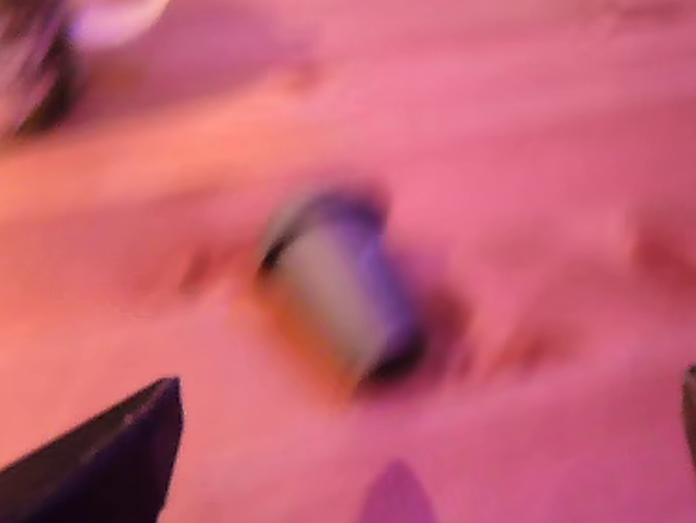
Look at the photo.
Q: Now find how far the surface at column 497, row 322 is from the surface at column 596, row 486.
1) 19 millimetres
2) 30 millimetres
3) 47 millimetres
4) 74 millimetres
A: 3
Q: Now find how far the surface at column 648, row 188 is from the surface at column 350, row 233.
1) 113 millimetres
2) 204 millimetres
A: 1
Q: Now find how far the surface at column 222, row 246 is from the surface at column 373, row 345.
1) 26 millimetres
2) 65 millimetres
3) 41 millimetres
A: 2
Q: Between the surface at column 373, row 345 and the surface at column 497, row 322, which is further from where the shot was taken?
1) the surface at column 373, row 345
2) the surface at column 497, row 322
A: 2
